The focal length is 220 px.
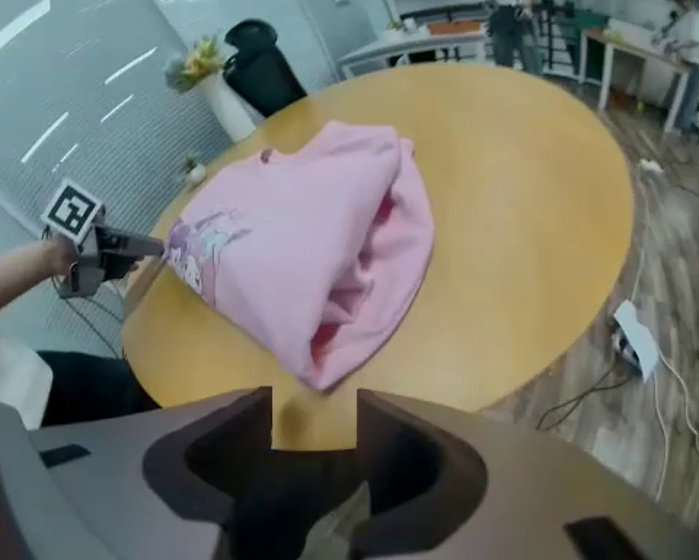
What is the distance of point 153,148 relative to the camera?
26.89 inches

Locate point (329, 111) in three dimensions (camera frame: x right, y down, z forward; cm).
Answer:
(-3.5, -39.1, 43.8)

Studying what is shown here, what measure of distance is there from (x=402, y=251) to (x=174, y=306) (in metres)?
0.27

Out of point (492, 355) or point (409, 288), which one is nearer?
point (492, 355)

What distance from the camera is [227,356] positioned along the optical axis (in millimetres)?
161

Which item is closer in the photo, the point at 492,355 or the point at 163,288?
the point at 492,355

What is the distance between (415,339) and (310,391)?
0.07 meters

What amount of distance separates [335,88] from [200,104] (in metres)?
0.76

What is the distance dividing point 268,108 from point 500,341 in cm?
129.5

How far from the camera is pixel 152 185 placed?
29.00 inches

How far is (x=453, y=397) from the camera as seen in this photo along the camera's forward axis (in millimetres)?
106

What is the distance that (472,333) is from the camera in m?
0.12

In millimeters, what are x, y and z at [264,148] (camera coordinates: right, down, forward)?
(-190, -309, 441)

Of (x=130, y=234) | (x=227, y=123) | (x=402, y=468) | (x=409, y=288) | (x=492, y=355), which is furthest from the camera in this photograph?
(x=227, y=123)

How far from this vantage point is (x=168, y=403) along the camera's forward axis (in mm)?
149

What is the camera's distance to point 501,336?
115mm

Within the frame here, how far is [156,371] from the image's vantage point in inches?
6.90

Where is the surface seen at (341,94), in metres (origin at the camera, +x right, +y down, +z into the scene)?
(-0.007, -0.532, 0.523)

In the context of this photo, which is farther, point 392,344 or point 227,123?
point 227,123

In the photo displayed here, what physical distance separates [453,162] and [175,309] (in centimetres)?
35.9

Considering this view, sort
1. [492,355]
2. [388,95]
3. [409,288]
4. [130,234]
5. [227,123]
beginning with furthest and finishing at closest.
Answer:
[227,123]
[388,95]
[130,234]
[409,288]
[492,355]

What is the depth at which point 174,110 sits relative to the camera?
27.15 inches

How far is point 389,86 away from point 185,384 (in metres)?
0.67
